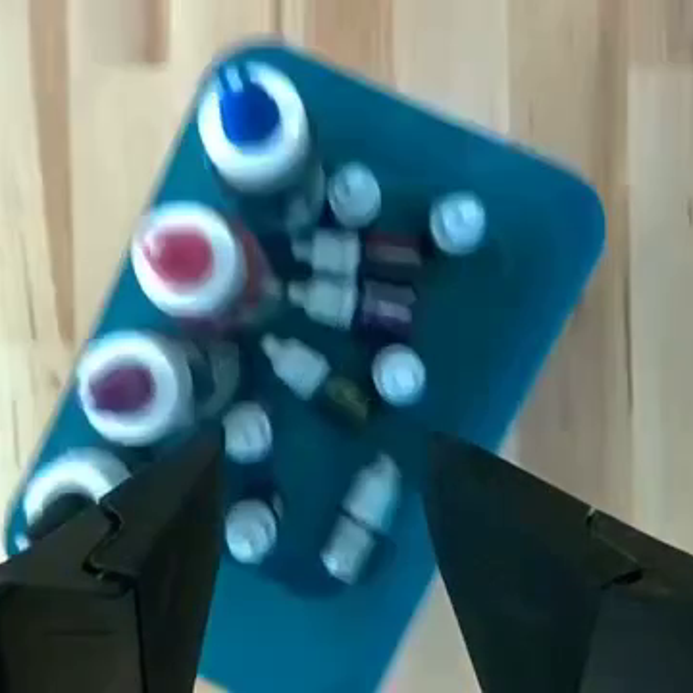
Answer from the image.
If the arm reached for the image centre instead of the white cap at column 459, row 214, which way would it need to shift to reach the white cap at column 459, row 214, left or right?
Right.
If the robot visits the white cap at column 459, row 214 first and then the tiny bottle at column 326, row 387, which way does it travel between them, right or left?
Left.
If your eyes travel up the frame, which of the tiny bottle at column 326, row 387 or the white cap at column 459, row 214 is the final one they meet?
The white cap.
